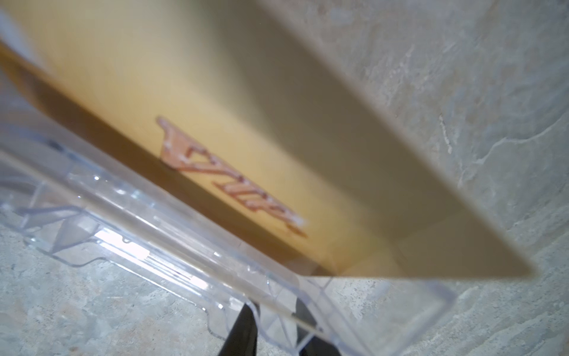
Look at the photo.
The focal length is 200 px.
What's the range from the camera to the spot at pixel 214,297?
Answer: About 5.8in.
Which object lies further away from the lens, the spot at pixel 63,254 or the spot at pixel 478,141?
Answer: The spot at pixel 478,141.
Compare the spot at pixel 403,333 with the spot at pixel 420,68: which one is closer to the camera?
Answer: The spot at pixel 420,68.
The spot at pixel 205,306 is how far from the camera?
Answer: About 5.9in.
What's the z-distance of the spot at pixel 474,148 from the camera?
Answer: About 6.0in.
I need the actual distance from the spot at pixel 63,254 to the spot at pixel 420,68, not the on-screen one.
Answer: About 10.4in.
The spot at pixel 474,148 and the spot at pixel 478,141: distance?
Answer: About 0.2in.
